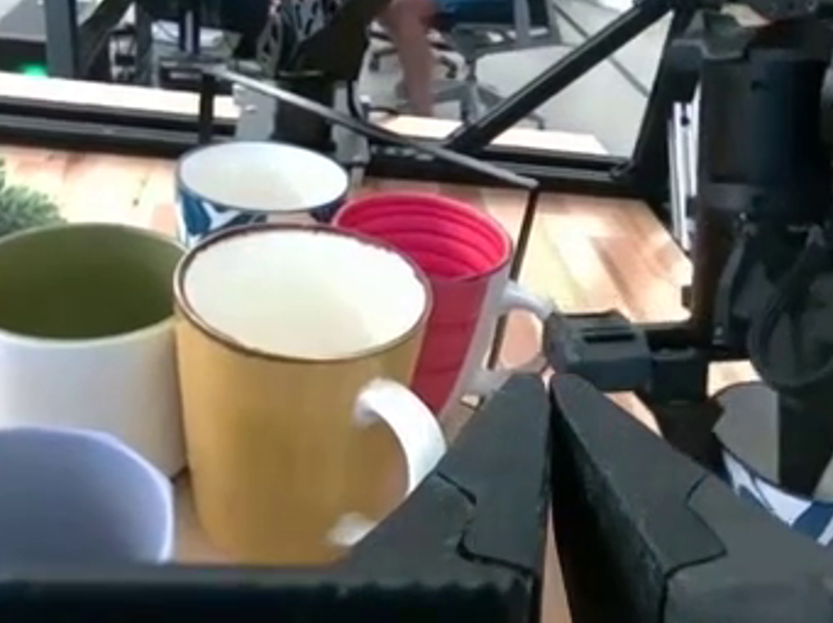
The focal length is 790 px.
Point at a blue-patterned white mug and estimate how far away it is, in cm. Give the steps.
Position in the image: (250, 182)
Edge pixels: (177, 199), (346, 170)
Apparent size = sqrt((346 - 177)^2 + (199 - 170)^2) = 171 px
Actual size: about 8.6 cm
Depth = focal length * actual size / apparent size = 790 * 8.6 / 171 = 39.7 cm
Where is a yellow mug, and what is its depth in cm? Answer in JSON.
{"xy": [306, 301], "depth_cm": 31.1}
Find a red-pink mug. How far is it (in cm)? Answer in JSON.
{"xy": [458, 243], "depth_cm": 39.1}
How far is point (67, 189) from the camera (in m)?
0.658
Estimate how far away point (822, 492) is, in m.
0.337
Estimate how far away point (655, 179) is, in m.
0.825
